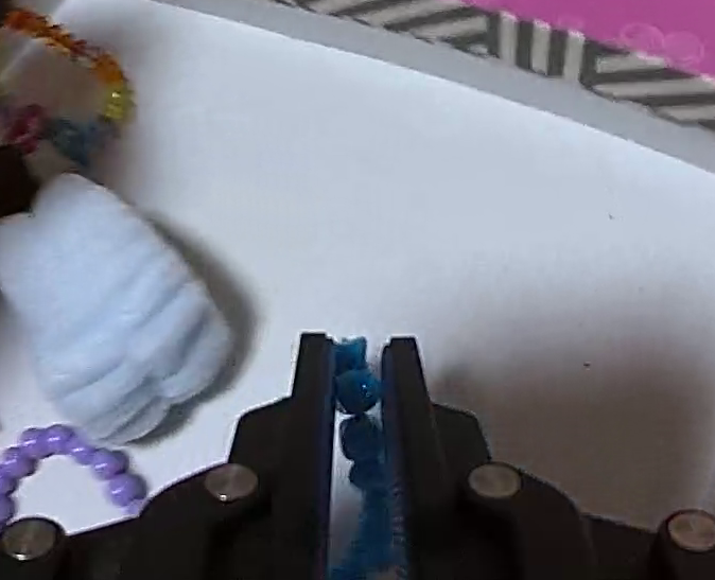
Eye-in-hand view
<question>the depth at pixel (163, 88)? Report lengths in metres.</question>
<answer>around 0.23 metres</answer>
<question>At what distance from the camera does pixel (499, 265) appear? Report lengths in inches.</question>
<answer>around 7 inches</answer>
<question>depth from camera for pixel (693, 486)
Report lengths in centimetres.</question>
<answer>around 14 centimetres</answer>
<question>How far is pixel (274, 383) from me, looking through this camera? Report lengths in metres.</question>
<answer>around 0.18 metres</answer>
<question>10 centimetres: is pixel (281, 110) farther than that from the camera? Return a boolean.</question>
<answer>true</answer>
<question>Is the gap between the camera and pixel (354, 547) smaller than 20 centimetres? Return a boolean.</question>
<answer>true</answer>
